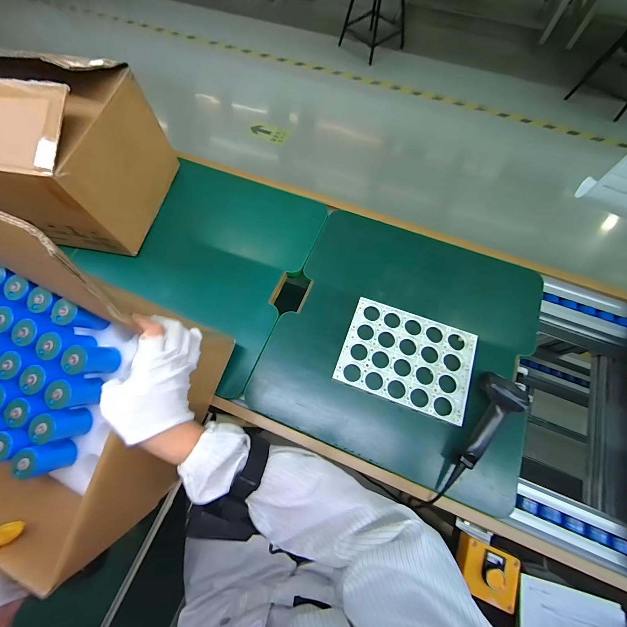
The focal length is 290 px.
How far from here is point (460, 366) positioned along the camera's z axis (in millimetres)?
540

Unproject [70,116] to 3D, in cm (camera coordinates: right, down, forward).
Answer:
(-38.9, -31.4, 46.1)

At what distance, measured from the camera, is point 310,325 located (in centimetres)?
59.0

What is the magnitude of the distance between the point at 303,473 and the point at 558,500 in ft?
1.564

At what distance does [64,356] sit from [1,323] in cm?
12.5

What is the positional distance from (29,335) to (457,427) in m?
0.679

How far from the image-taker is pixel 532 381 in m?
0.984

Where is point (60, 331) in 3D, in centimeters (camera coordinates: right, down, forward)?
(-36.0, 2.5, 41.0)

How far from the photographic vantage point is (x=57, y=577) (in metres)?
0.308

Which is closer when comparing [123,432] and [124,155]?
[123,432]

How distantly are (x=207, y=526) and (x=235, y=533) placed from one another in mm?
34

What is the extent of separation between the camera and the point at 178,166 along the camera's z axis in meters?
0.744

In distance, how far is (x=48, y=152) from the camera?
0.441 meters

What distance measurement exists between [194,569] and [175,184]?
82.6cm

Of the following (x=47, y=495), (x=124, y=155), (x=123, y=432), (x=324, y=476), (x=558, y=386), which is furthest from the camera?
(x=558, y=386)

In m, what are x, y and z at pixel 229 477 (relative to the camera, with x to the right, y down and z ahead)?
(-0.086, 0.169, 0.296)

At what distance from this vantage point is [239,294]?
629 millimetres

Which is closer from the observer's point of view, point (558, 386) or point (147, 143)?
point (147, 143)

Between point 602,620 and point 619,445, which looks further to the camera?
point 619,445

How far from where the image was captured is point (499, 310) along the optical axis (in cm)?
62.0

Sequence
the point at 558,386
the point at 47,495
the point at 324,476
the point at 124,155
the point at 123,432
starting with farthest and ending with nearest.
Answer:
the point at 558,386
the point at 124,155
the point at 47,495
the point at 324,476
the point at 123,432

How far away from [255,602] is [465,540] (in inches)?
13.37

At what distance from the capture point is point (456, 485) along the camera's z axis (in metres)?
0.478
